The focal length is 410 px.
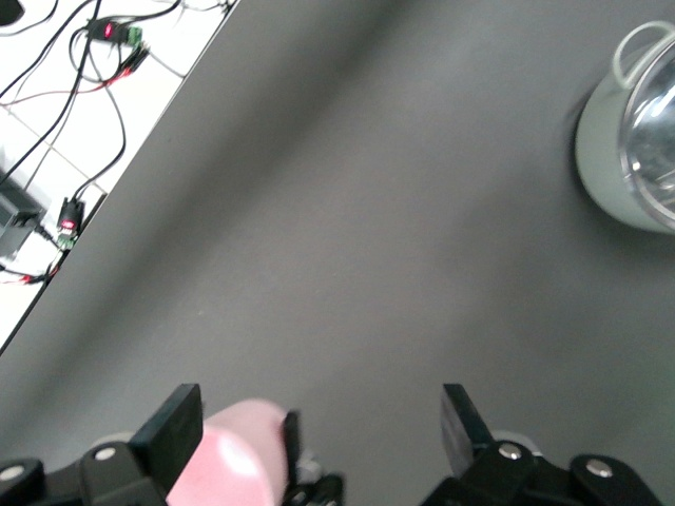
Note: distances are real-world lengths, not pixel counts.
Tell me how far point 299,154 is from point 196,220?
0.661 ft

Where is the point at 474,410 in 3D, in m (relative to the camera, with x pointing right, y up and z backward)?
(0.042, -0.049, -0.128)

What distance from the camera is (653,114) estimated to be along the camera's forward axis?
52.7cm

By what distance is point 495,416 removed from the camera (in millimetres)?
659

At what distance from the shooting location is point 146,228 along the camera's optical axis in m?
0.678

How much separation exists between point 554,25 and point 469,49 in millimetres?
112

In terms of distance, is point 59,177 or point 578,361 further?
point 59,177

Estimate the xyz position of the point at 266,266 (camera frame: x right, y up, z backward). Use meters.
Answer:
(-0.120, -0.019, -0.664)

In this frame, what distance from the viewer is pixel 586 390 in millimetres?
632

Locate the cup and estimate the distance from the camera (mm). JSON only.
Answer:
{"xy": [228, 465], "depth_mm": 268}

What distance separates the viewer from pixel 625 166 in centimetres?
45.2

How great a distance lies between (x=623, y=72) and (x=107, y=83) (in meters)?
0.721

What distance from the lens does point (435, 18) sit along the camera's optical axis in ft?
1.849

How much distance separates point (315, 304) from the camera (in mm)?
665

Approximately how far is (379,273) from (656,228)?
14.18 inches

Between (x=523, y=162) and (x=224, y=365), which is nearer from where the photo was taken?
(x=523, y=162)

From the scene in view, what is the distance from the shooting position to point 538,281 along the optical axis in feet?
2.004

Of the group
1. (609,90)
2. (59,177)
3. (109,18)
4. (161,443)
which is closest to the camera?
(161,443)
